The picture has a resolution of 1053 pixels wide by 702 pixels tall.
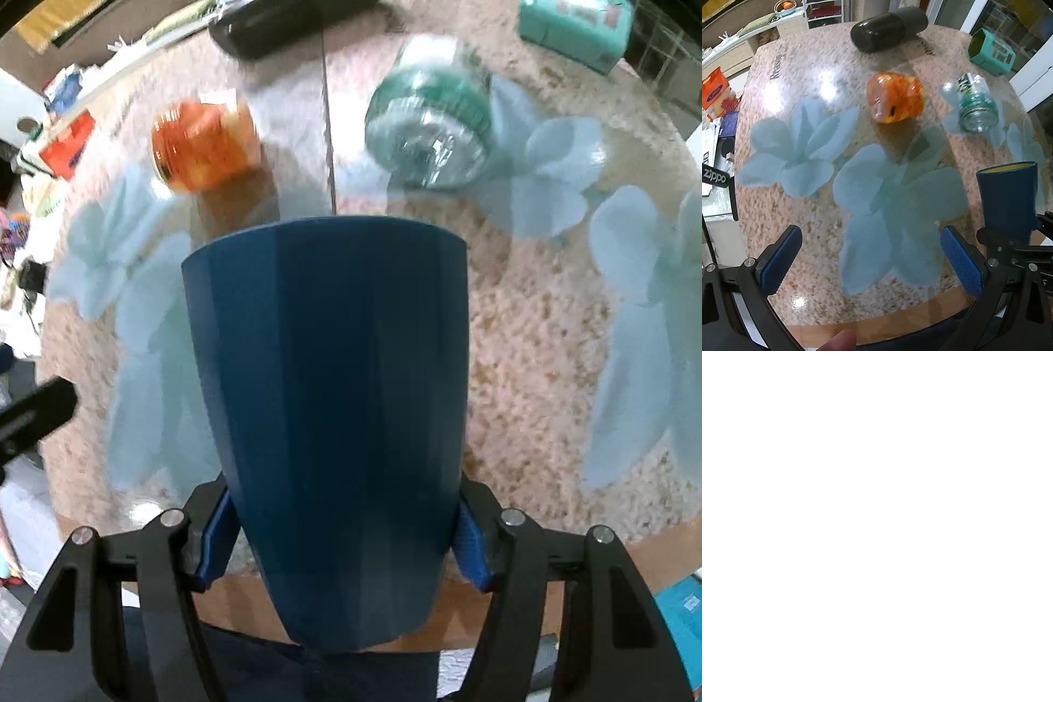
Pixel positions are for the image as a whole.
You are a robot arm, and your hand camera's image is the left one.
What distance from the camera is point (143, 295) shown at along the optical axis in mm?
200

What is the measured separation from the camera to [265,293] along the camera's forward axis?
2.19 inches

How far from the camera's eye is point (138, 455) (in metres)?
0.188

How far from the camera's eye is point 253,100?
20.5 cm

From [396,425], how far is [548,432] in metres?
0.124

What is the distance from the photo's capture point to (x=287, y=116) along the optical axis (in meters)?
0.195

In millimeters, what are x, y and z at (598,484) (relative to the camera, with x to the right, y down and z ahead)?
(136, 71, 132)

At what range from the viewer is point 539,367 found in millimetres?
148

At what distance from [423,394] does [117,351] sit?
23.1cm

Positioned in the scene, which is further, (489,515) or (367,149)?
(367,149)

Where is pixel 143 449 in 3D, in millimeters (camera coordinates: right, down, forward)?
(-141, 66, 187)

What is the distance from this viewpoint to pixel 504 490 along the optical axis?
0.471ft

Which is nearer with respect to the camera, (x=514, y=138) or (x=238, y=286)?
(x=238, y=286)

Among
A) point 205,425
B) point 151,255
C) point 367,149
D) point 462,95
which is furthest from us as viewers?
point 151,255

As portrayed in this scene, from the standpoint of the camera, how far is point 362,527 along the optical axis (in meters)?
0.065

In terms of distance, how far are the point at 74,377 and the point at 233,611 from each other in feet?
0.746

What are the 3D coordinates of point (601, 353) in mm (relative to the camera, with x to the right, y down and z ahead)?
(135, 0, 141)

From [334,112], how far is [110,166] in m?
0.245

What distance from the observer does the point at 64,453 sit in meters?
0.208

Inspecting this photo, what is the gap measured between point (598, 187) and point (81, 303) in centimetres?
40.3

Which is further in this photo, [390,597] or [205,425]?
[205,425]

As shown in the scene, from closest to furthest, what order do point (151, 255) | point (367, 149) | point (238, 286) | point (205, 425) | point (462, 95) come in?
point (238, 286), point (462, 95), point (367, 149), point (205, 425), point (151, 255)

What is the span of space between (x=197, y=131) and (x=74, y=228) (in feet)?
0.736
